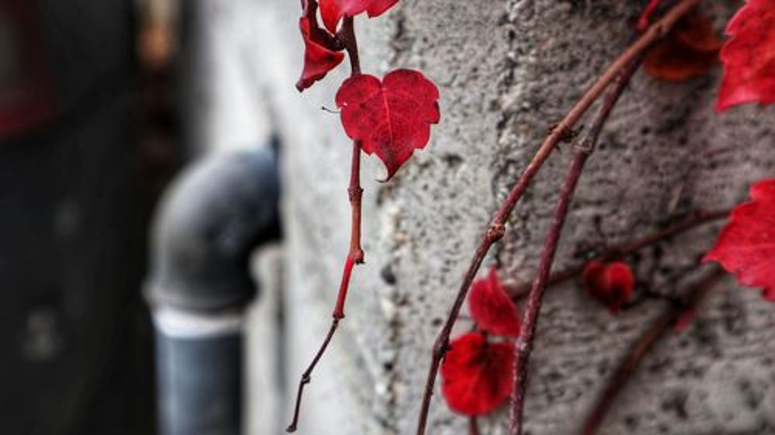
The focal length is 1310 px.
- Would the pipe elbow joint make it through a 5cm-wide passage?
= no
- Work out whether the maple-shaped red leaf at [389, 113] or the pipe elbow joint is the more distant one.
= pipe elbow joint
- Would the maple-shaped red leaf at [389, 113] go between two walls 8cm apart?
= yes
- Report the point-to-point distance between the vine stem at [354, 223] and the maple-shaped red leaf at [389, 113]. Give it in centimetres. Digits only.
= 5.2
- will need to grip the vine stem at [354, 223], how wide is it
Give it in centimetres. Digits only.
= 0.4
